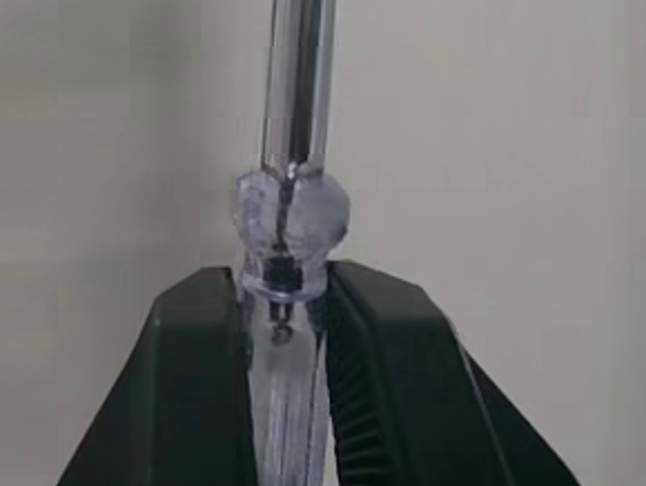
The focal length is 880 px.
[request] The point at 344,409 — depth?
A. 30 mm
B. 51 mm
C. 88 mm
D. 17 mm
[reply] C. 88 mm
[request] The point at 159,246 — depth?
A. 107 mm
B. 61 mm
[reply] A. 107 mm
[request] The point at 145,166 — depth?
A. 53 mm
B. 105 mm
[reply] B. 105 mm
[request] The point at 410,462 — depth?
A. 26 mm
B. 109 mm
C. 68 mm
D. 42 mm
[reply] C. 68 mm
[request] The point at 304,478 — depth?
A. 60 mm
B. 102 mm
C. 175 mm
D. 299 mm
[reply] B. 102 mm
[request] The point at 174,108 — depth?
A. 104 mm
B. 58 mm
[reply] A. 104 mm
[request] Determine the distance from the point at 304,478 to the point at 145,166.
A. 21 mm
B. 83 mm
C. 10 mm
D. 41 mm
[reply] D. 41 mm
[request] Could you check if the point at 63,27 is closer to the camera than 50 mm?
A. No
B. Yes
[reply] A. No
